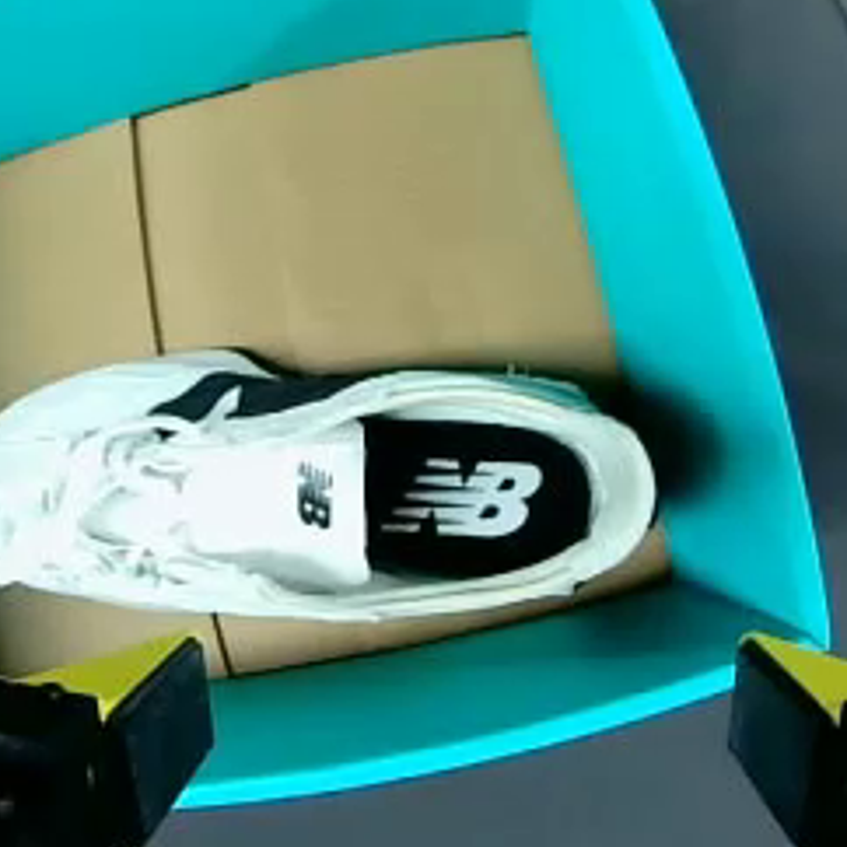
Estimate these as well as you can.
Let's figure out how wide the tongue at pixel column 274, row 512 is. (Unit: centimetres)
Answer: about 4.4 centimetres
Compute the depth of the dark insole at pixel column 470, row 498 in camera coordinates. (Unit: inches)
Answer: about 11.0 inches
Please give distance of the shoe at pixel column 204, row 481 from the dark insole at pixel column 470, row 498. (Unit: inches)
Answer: about 4.0 inches
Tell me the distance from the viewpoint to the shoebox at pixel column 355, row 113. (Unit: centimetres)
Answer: about 34.3 centimetres
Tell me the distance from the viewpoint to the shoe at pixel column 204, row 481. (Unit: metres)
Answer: about 0.232 metres
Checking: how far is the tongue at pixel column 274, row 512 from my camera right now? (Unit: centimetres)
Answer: about 22.9 centimetres
